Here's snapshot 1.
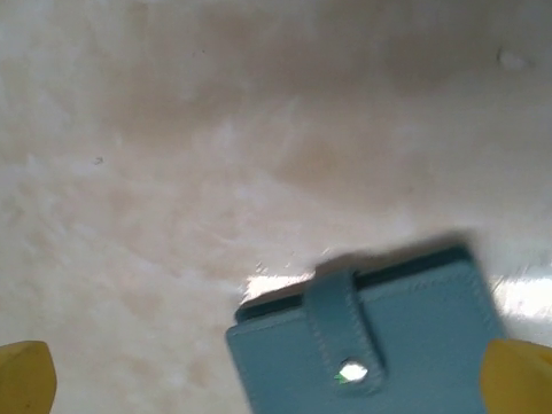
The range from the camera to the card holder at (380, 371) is 17.1 centimetres.
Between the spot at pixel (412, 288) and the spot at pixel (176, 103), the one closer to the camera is the spot at pixel (412, 288).
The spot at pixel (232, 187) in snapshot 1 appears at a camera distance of 19.5 centimetres.
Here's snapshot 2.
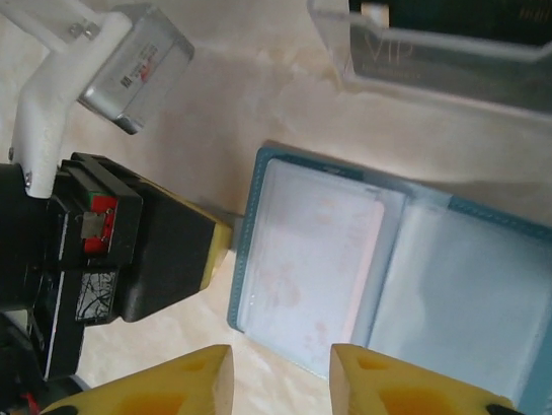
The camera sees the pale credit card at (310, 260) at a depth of 19.0 centimetres.
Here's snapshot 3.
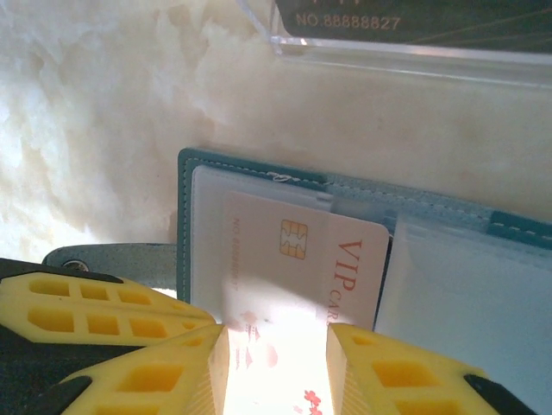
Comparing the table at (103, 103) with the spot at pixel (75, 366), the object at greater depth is the table at (103, 103).
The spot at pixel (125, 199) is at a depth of 15.4 centimetres.
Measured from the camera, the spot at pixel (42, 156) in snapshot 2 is 13.4 centimetres away.
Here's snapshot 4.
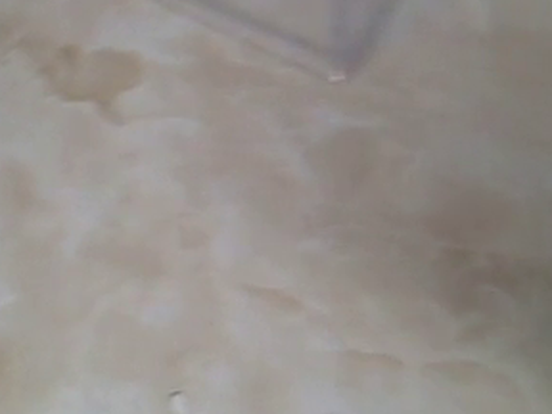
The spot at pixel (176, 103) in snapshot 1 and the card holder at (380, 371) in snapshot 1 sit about 13.6 centimetres from each other.
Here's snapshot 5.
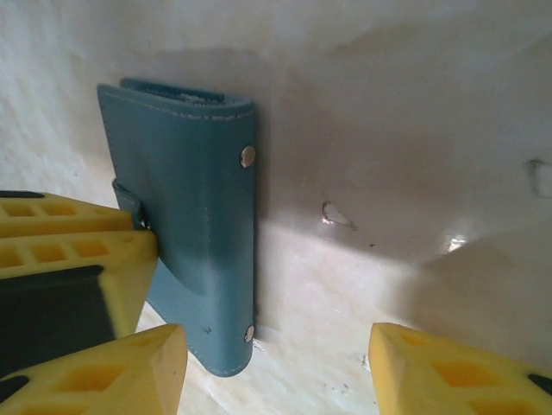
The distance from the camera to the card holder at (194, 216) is 10.5 centimetres.
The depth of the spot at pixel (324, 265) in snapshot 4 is 24.9 centimetres.
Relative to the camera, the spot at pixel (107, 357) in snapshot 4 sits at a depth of 26.0 centimetres.
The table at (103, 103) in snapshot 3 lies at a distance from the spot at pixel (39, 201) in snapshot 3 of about 8.9 centimetres.
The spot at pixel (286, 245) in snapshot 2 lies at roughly 19.7 centimetres from the camera.
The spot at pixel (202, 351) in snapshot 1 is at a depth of 22.2 centimetres.
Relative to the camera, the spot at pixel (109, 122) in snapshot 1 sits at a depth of 20.9 centimetres.
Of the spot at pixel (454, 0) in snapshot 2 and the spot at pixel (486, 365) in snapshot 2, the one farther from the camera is the spot at pixel (486, 365) in snapshot 2.
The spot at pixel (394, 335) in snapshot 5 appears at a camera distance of 8.0 centimetres.
